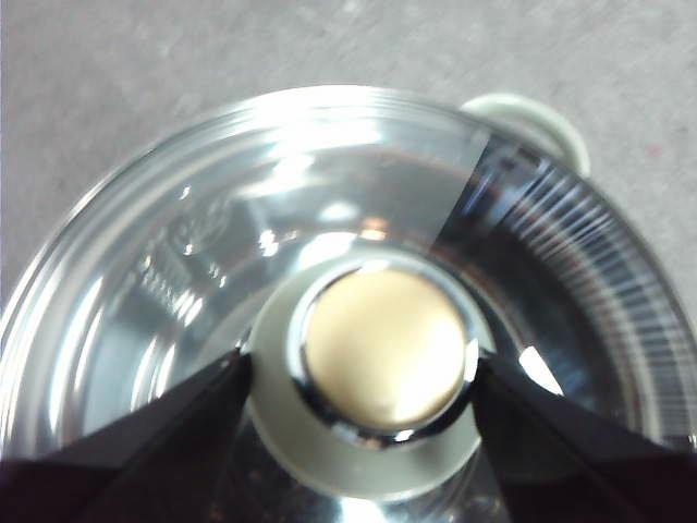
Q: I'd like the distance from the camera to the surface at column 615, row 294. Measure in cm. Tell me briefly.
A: I'd say 19.8 cm.
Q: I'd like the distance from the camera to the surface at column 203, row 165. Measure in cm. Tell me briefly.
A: I'd say 19.4 cm.
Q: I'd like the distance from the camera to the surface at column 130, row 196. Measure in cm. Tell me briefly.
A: I'd say 18.4 cm.
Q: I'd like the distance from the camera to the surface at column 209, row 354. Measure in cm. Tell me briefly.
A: I'd say 24.3 cm.
